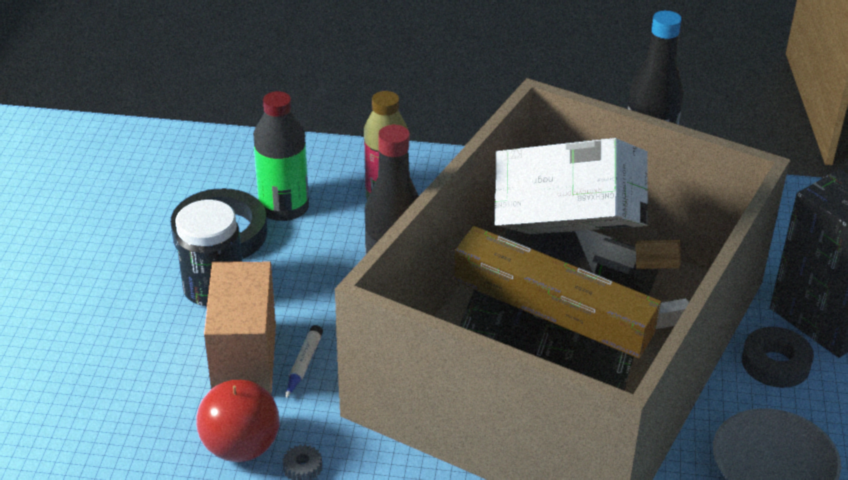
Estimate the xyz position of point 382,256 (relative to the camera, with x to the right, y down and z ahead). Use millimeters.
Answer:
(-39, 15, 1295)

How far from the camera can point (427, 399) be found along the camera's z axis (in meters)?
1.279

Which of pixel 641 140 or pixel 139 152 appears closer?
pixel 641 140

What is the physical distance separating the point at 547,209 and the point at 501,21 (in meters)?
1.864

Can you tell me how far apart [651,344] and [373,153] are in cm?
38.4

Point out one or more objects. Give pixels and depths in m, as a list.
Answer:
- box [572,187]: 1.317 m
- bottle [281,160]: 1.539 m

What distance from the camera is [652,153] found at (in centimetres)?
148.0

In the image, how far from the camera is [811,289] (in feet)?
4.674

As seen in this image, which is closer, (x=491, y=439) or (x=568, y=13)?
(x=491, y=439)

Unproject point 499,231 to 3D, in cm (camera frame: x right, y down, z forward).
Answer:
(8.6, -1.0, 157.1)

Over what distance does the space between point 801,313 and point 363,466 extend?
1.625 feet

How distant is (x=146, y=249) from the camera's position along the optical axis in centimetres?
155.4

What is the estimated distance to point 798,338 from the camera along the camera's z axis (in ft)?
4.686

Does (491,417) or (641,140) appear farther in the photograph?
(641,140)

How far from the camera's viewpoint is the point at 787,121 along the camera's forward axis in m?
2.844

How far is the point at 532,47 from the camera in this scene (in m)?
3.050

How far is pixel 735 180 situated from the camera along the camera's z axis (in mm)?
1446

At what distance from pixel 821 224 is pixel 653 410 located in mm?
316
